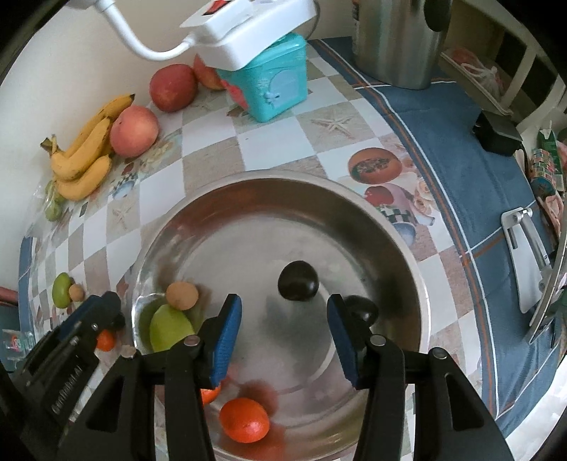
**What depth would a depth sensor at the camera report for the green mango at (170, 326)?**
5.5 inches

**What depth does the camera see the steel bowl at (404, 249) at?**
4.9 inches

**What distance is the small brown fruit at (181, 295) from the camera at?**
6.1 inches

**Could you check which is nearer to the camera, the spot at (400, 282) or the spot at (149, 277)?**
the spot at (400, 282)

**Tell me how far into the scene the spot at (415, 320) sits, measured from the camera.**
4.5 inches

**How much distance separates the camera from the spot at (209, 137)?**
8.4 inches

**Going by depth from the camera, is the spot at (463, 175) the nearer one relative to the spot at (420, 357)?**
no

